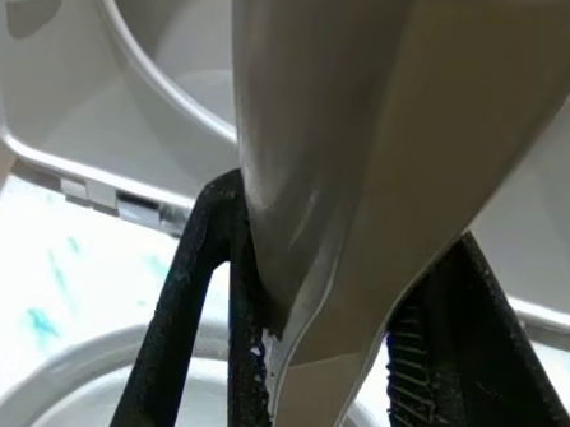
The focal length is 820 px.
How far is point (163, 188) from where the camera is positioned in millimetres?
521

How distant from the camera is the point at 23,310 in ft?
1.730

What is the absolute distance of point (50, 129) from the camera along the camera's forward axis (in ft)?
1.682

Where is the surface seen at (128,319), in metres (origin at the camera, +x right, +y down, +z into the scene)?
(-0.103, 0.069, 0.528)

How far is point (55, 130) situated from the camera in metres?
0.513

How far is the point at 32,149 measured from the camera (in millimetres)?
536

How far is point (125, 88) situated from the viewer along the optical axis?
1.520ft

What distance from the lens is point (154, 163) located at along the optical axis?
505 millimetres

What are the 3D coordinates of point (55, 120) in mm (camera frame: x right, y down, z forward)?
(-143, -58, 504)

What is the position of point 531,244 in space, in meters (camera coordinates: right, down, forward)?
(0.133, 0.017, 0.455)

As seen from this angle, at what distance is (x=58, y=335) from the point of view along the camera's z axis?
52.0 centimetres

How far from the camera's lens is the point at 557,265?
46.2 centimetres
